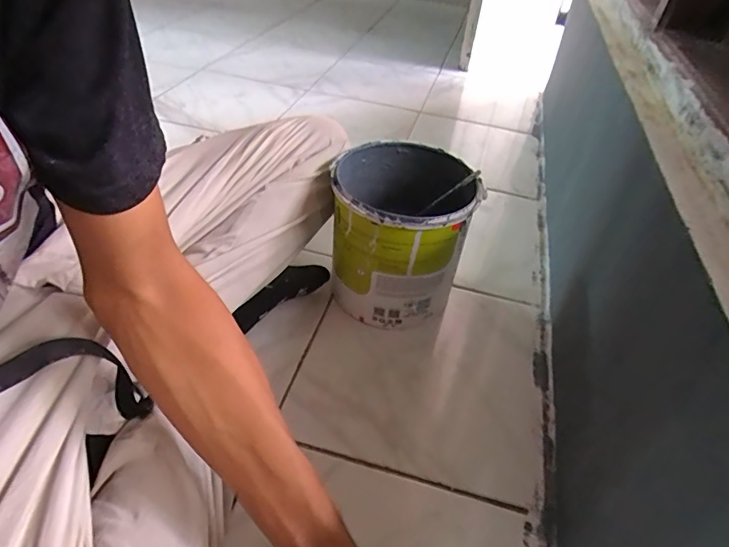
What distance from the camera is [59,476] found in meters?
0.336

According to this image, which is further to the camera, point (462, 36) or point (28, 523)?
point (462, 36)

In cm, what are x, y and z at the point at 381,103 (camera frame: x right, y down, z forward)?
(4.7, -46.1, 124.0)

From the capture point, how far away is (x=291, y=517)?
1.058ft

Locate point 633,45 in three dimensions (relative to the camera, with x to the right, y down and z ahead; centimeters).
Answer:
(42.2, -35.6, 70.5)

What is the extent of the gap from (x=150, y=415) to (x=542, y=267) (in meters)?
0.606

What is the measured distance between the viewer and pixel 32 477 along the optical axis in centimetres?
32.6

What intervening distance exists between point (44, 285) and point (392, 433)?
0.368 m

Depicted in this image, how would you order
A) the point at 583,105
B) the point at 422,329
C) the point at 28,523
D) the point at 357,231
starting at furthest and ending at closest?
the point at 583,105
the point at 422,329
the point at 357,231
the point at 28,523

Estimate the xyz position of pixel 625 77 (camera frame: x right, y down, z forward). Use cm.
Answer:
(35.4, -26.4, 60.9)

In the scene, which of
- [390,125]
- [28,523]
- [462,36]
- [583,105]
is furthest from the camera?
[462,36]

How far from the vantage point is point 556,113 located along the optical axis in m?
0.999

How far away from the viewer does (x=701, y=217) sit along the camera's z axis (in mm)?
349

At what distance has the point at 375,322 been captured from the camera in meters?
0.616

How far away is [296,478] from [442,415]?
24.5 centimetres

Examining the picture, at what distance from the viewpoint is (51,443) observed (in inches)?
13.49

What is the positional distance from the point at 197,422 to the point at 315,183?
34.2 cm

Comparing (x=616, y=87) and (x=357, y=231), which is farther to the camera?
(x=616, y=87)

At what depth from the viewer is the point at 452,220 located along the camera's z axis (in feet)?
1.687

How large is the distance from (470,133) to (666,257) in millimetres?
667

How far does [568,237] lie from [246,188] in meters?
0.677

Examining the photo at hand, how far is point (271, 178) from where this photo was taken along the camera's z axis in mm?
559

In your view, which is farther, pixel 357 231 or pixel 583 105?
pixel 583 105
